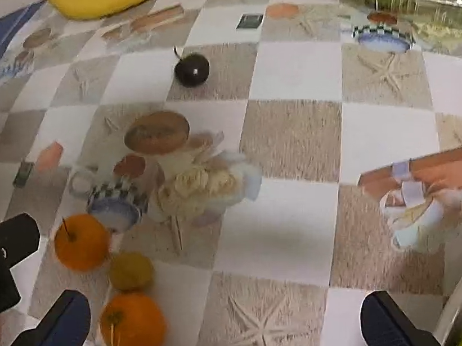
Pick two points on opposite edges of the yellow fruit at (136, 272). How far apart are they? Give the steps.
Actual span ≈ 2.9 cm
Endpoints: (107, 272), (155, 272)
Span in pixels = 155 - 107 = 48 px
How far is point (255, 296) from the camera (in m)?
0.185
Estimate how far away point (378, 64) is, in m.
0.226
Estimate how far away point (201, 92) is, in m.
0.257
